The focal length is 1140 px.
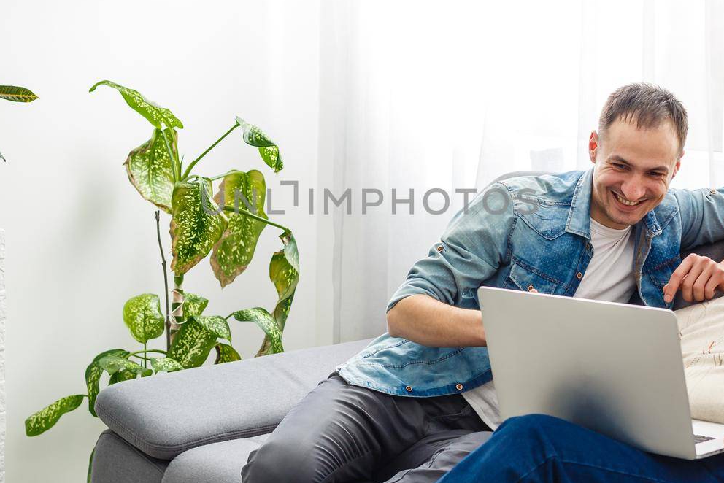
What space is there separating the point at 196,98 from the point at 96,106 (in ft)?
1.09

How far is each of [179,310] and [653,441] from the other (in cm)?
172

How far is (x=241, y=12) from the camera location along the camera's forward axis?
341 cm

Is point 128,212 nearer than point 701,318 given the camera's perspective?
No

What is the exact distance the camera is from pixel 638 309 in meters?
1.56

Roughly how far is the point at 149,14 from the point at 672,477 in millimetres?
2090

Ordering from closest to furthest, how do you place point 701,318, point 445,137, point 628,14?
point 701,318 < point 628,14 < point 445,137

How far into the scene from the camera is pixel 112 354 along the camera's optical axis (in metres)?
3.01

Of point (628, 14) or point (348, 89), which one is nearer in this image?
point (628, 14)

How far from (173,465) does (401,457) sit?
464 millimetres

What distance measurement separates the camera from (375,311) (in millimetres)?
3401

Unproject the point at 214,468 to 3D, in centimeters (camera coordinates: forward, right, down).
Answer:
(224, -29, 44)

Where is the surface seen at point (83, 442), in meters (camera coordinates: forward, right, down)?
(3.21, -0.78, 0.56)

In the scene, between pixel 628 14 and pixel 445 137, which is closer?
pixel 628 14

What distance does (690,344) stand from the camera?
2.09 metres

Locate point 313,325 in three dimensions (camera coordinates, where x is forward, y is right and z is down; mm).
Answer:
(3731, -158, 271)

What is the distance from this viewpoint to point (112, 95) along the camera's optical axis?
3144 mm

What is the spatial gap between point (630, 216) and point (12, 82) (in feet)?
5.37

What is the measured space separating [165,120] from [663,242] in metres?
1.37

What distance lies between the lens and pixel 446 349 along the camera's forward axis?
89.2 inches

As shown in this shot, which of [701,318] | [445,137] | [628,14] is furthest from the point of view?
[445,137]

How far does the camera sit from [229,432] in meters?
2.40

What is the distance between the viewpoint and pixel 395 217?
3.31 meters
